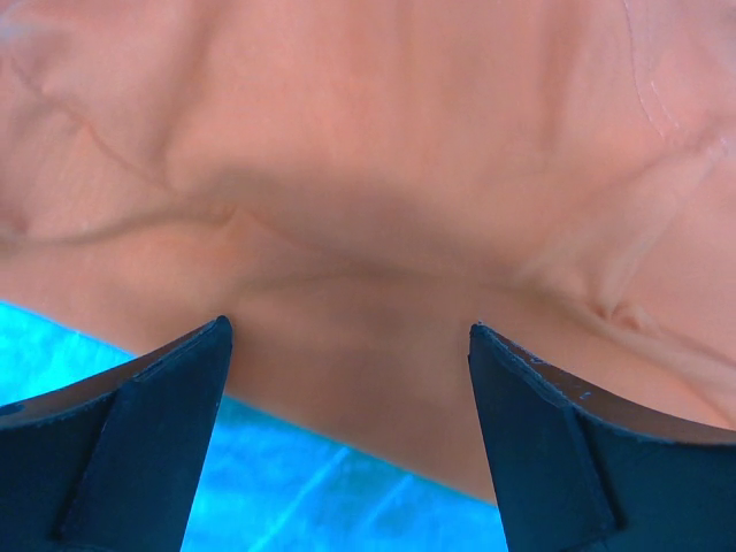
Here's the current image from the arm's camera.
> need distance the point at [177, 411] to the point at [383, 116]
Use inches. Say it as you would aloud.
four inches
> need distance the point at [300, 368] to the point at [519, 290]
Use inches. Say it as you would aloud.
three inches
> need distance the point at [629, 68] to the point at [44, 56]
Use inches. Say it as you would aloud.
eight inches
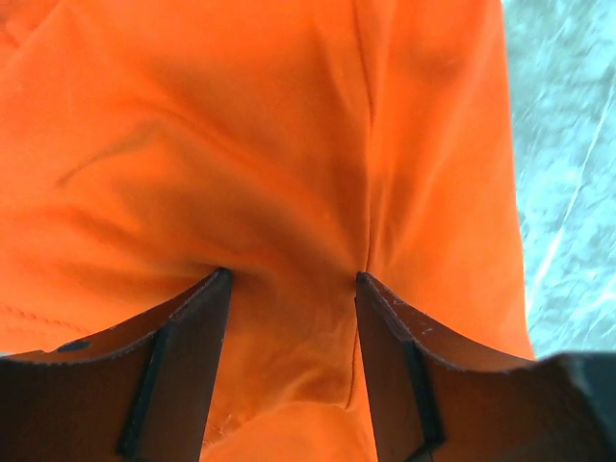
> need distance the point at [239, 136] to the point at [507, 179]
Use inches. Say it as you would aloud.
five inches
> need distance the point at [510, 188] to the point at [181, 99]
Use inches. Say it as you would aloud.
six inches
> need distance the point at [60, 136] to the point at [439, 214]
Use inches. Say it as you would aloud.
six inches
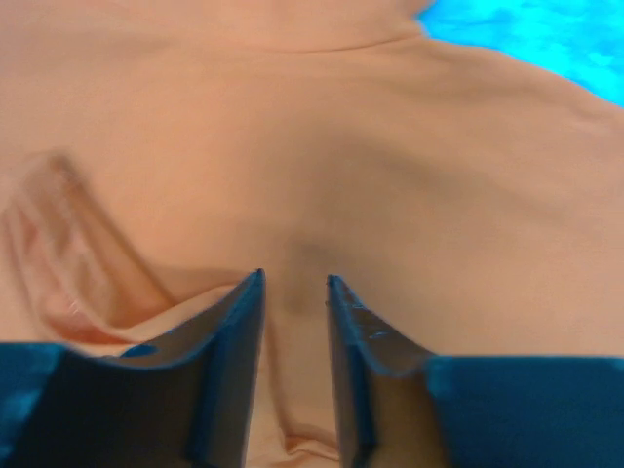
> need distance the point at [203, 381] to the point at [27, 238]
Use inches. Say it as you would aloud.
six inches
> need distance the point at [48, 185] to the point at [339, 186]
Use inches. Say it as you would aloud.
five inches
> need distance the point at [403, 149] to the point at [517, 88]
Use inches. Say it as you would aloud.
three inches
